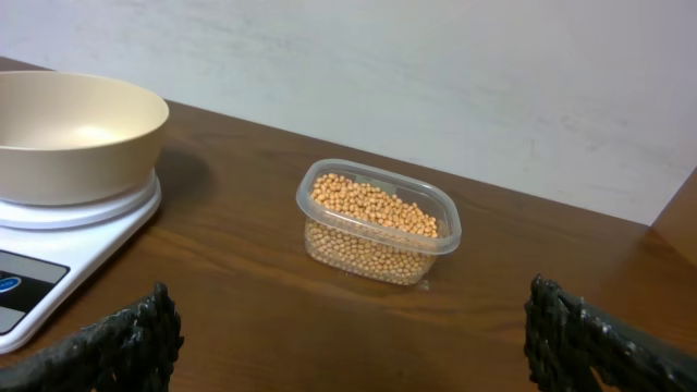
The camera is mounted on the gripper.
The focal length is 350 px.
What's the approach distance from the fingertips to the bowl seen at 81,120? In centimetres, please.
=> 28.5 cm
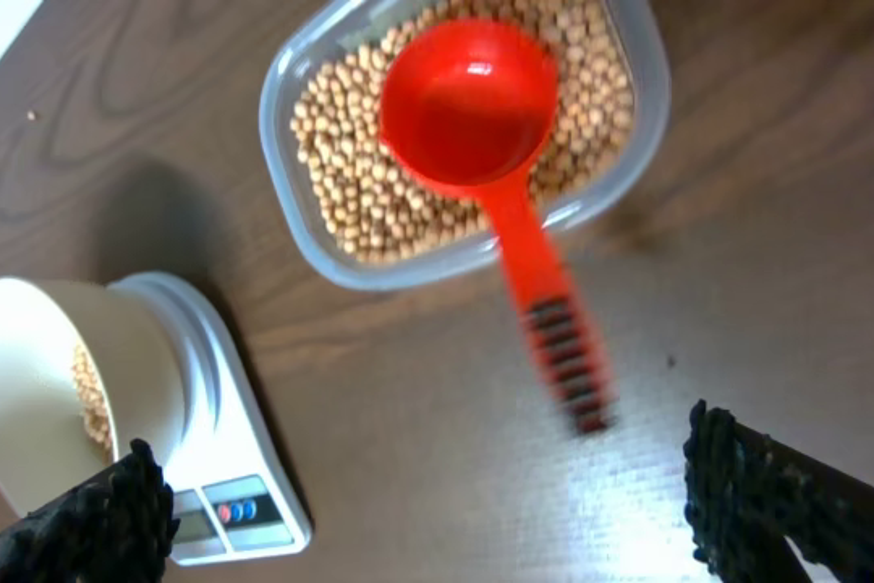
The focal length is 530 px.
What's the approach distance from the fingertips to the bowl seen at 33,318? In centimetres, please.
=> 24.5 cm
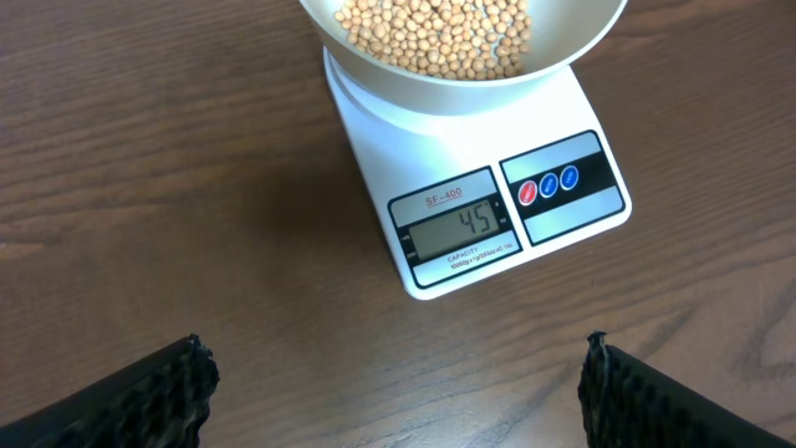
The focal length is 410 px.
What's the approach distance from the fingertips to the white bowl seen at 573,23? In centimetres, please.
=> 16.9 cm
